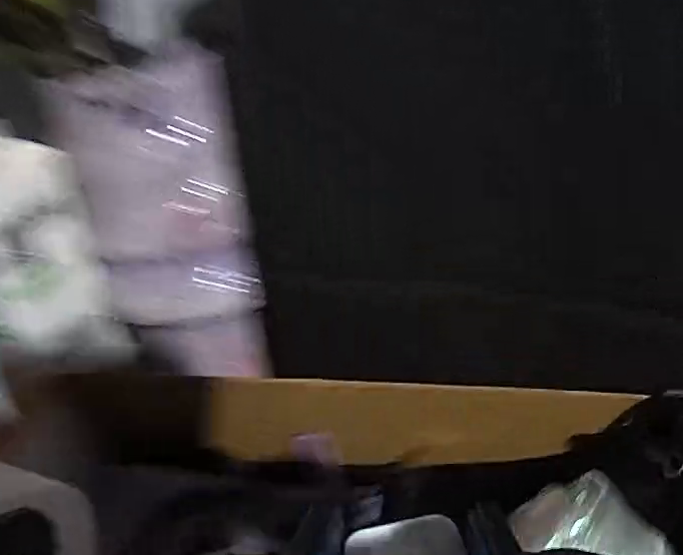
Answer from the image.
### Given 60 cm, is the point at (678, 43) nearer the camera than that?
yes

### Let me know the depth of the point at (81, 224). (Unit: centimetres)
Approximately 44.8 cm.

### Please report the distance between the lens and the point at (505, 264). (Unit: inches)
The point at (505, 264) sits about 12.6 in away.

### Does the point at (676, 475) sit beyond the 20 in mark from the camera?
no

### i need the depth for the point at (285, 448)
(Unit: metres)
Estimated at 0.329 m.

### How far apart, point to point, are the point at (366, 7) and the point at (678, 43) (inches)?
Roughly 5.1 in.

